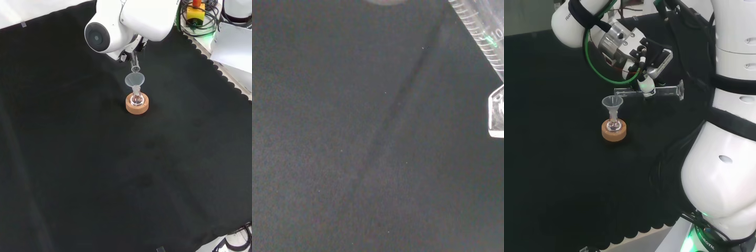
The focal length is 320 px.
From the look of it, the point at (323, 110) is 0.29 meters from the camera.
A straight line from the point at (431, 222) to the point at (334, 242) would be 0.11 meters long.
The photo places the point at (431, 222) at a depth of 0.36 meters.
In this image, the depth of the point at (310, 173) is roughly 0.29 meters.
